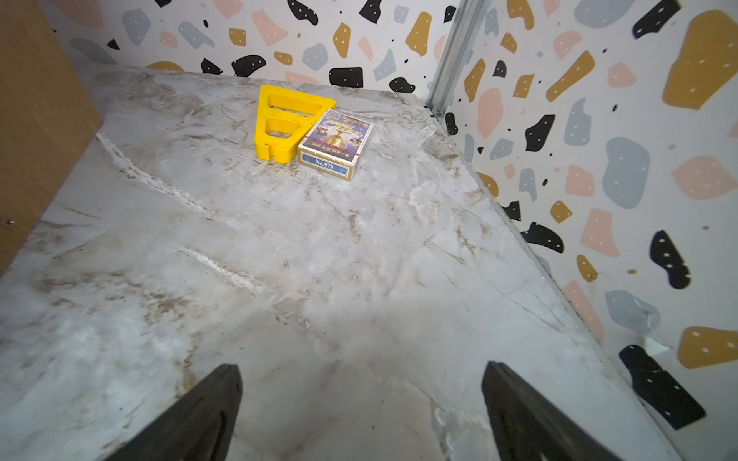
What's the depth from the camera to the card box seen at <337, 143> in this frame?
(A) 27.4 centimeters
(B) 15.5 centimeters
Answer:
A
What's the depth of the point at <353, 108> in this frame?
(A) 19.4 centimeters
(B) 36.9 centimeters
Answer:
B
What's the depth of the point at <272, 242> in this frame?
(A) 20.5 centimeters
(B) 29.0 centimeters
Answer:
A
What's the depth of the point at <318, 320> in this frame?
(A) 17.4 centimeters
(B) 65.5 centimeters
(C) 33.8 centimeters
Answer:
A
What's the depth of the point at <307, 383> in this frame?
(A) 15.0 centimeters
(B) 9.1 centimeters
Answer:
A
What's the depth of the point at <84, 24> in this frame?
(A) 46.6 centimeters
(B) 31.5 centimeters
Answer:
B
